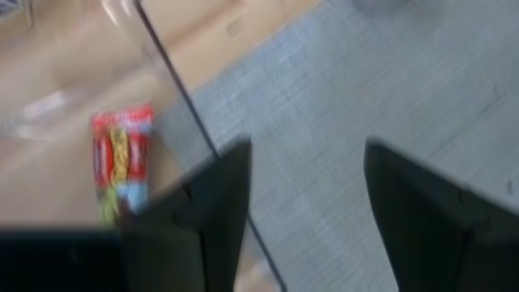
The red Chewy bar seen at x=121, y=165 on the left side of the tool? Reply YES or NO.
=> YES
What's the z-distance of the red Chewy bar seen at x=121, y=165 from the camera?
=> I'd estimate 216 mm.
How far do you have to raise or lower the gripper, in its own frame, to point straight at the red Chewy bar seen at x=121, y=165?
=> It's 58 mm down.
